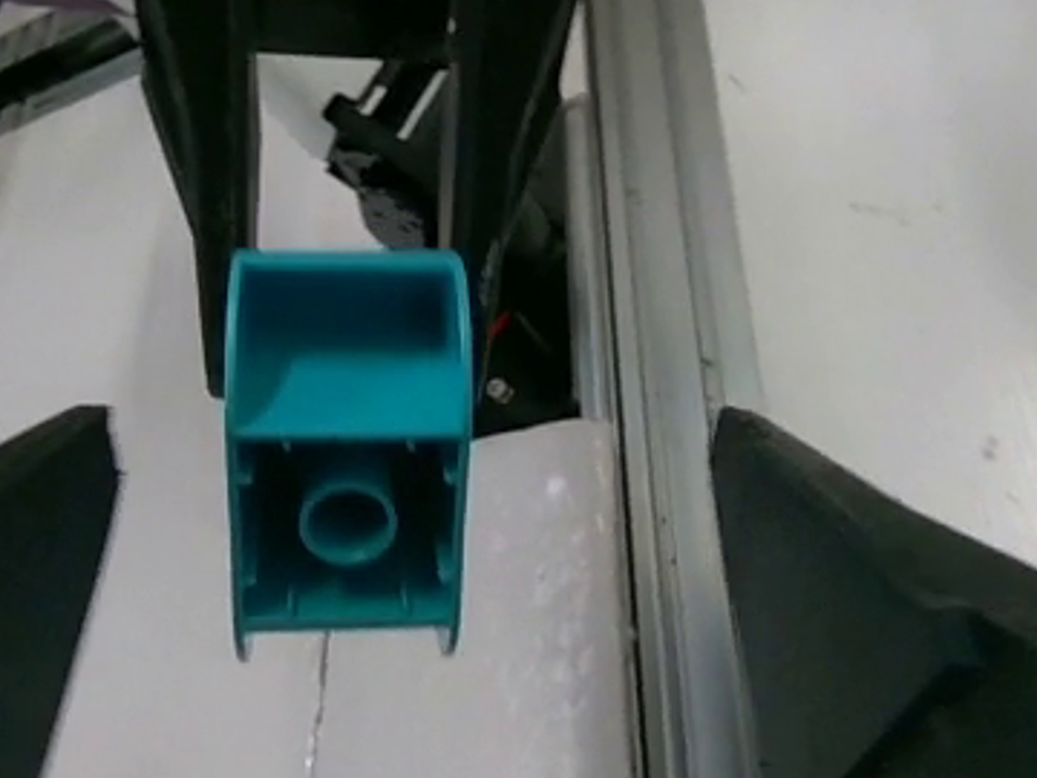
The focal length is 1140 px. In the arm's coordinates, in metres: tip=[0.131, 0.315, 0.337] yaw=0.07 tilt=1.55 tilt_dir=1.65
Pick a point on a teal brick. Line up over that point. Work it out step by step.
Teal brick: pixel (344, 482)
Spot straight below the gripper: (410, 431)
Error right in the picture ≈ -0.010 m
Error up in the picture ≈ -0.005 m
Picture right, in the arm's axes = (cos(yaw), sin(yaw)) = (cos(0.07), sin(0.07)) = (0.998, 0.070)
Picture up, in the arm's axes = (-sin(yaw), cos(yaw)) = (-0.070, 0.998)
Move = error right * picture right + error up * picture up = -0.010 * (0.998, 0.070) + (-0.005) * (-0.070, 0.998) = (-0.010, -0.006) m
Target = tip + move = (0.131, 0.315) + (-0.010, -0.006) = (0.121, 0.309) m
Length of the move = sqrt((-0.010)^2 + (-0.006)^2) = 0.012 m
Lined up before moving (within 0.02 m)? 0.012 < 0.02, so yes
